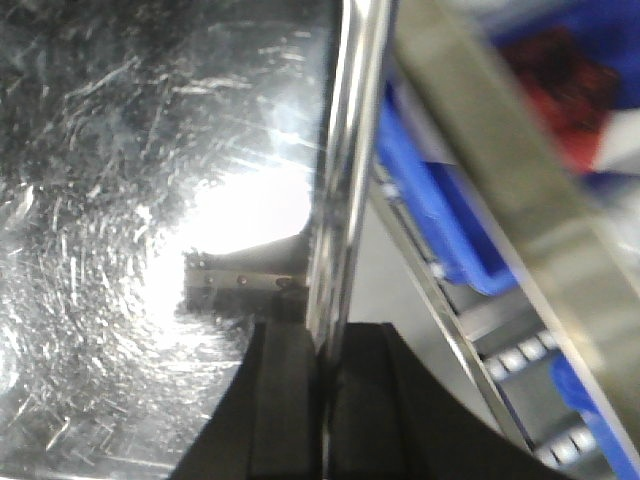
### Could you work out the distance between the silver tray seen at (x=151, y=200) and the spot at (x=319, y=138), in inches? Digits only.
1.5

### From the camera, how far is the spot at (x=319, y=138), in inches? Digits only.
4.0

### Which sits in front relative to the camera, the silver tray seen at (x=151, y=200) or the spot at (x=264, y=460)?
spot at (x=264, y=460)

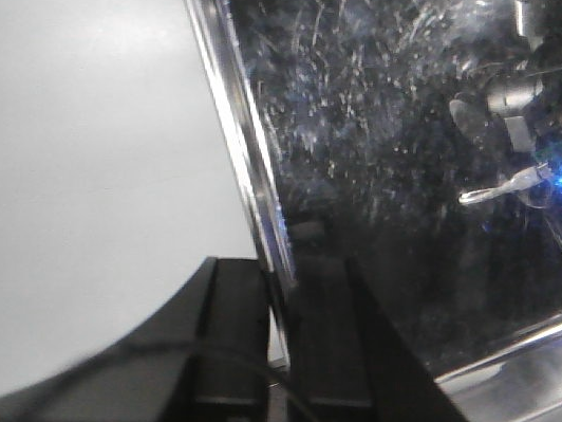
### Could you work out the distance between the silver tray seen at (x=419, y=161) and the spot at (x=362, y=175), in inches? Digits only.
0.6

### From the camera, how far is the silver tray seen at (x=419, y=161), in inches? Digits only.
5.5

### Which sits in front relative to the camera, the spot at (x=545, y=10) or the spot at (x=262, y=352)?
spot at (x=262, y=352)

